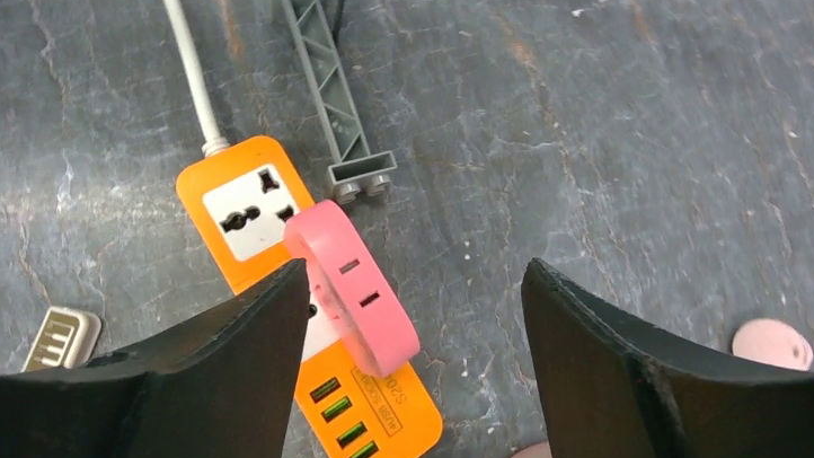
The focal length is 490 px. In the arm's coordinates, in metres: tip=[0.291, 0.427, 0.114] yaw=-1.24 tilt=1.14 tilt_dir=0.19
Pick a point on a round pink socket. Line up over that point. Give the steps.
Round pink socket: at (769, 343)
Going straight down, the gripper lands at: (356, 291)
Gap right in the picture ≈ 0.236 m
Gap up in the picture ≈ -0.028 m
Picture right, in the arm's axes = (cos(yaw), sin(yaw)) = (cos(-1.24), sin(-1.24)) = (0.325, -0.946)
Picture up, in the arm's axes = (-sin(yaw), cos(yaw)) = (0.946, 0.325)
Move = gap right * picture right + gap up * picture up = 0.236 * (0.325, -0.946) + (-0.028) * (0.946, 0.325) = (0.050, -0.232) m
Target = tip + move = (0.291, 0.427) + (0.050, -0.232) = (0.341, 0.195) m
Length of the move = sqrt(0.050^2 + (-0.232)^2) = 0.237 m
Already lined up (within 0.02 m)? 0.237 >= 0.02, so no
